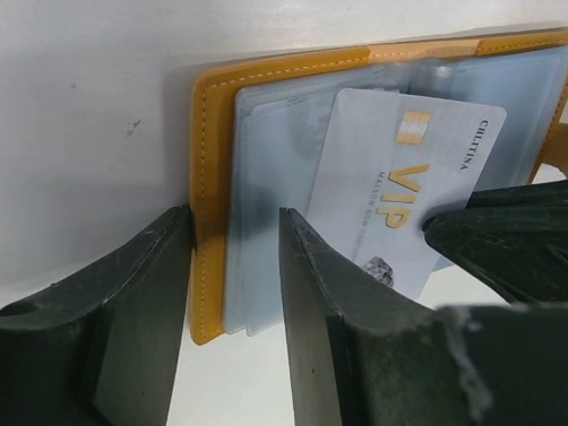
### If the gripper's shell got scuffed by the pale VIP credit card seen at [407, 144], which side, right or left in the camera's view, would the scuff least likely be on?
Left.

### Swiping the pale VIP credit card seen at [407, 144] away from the gripper: right or left, from the camera's view?
Right.

